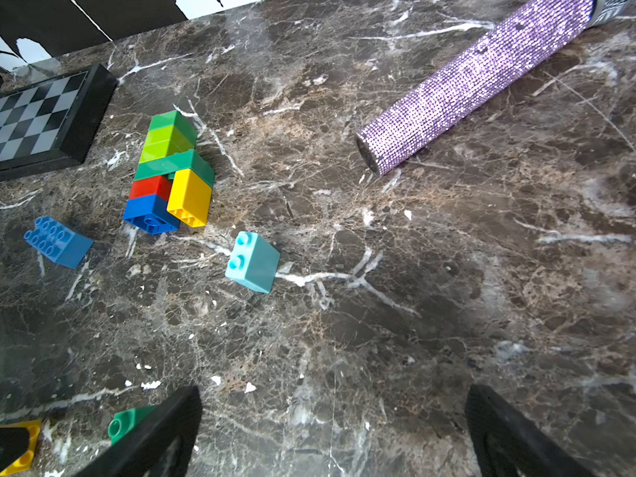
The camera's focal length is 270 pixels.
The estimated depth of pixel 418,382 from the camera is 16.0cm.
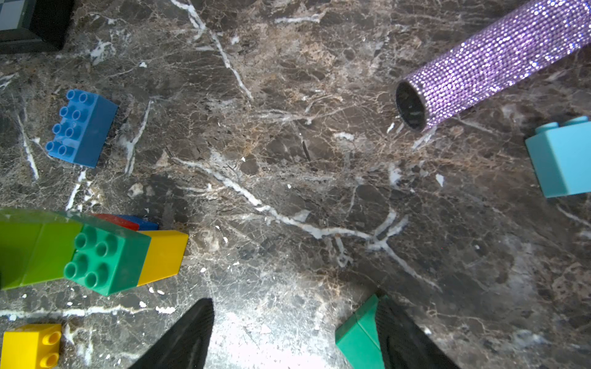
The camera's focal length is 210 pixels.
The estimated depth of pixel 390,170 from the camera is 15.7cm.
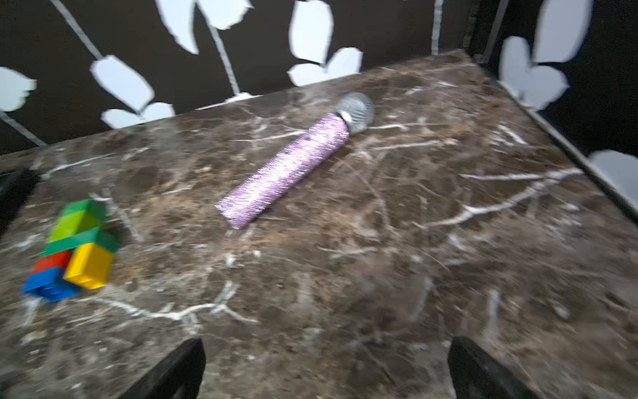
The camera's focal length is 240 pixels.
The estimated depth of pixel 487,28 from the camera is 45.0cm.
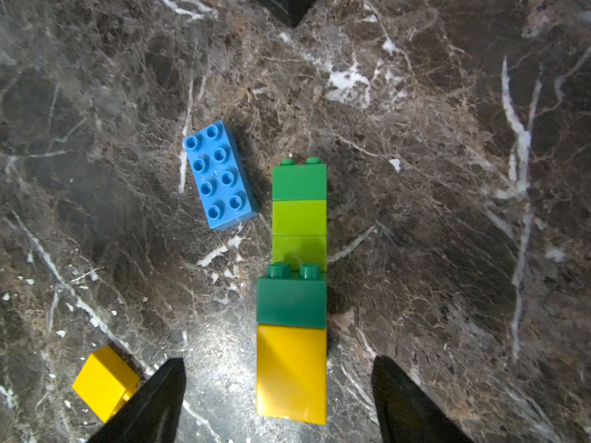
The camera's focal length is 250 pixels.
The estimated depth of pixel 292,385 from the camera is 11.0cm.
